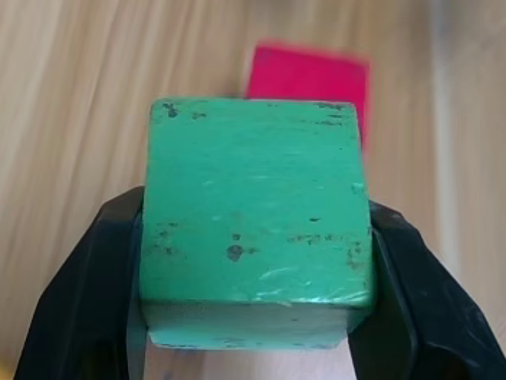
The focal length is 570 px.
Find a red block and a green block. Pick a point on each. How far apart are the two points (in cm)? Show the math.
Red block: pixel (286, 74), depth ≈ 19.6 cm
Green block: pixel (258, 229), depth ≈ 10.3 cm
Offset in the image plane ≈ 5.0 cm
Depth offset = 19.6 − 10.3 = 9.3 cm
Distance = √(offset in the image plane² + depth offset²) = √(5.0² + 9.3²) = 10.6 cm
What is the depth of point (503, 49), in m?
0.255
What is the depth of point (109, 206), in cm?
11.3
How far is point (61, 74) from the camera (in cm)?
24.3
